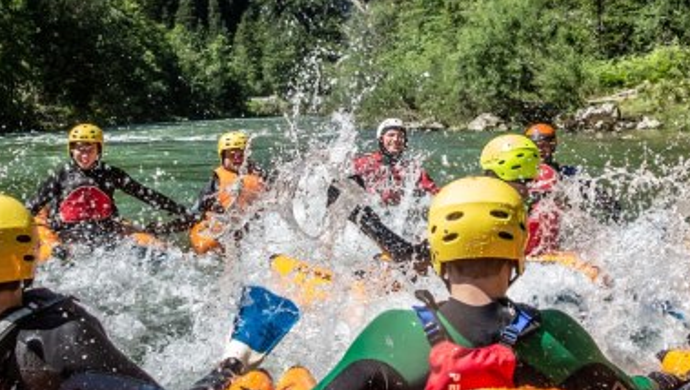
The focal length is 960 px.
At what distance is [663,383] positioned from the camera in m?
4.88

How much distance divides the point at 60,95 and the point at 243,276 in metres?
48.5

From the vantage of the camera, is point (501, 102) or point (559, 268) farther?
point (501, 102)

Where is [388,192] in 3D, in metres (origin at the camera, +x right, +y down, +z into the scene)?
(0.48, -0.03, 10.66)

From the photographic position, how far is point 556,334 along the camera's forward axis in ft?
11.5

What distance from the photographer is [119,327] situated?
29.4ft

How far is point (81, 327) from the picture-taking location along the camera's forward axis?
3615 mm

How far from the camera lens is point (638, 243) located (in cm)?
893

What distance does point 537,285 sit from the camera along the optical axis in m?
7.80

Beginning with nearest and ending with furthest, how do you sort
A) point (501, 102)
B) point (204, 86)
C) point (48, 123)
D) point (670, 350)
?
point (670, 350) < point (501, 102) < point (48, 123) < point (204, 86)

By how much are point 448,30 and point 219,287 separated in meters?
44.1

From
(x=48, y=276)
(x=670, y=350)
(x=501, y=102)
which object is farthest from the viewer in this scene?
(x=501, y=102)

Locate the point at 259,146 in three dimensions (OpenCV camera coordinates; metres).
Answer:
(-2.72, -1.54, 30.56)

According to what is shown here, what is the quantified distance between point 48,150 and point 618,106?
65.6ft

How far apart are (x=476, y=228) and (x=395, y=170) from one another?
7.33 m

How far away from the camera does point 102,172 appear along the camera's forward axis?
433 inches

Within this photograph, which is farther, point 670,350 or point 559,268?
point 559,268

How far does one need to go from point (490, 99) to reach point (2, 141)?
63.1 ft

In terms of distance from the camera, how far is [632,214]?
1262 centimetres

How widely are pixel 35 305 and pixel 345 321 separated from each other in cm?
422

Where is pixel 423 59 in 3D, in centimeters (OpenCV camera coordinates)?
(350, -608, 4283)

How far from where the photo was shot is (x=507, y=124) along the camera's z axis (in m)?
38.4
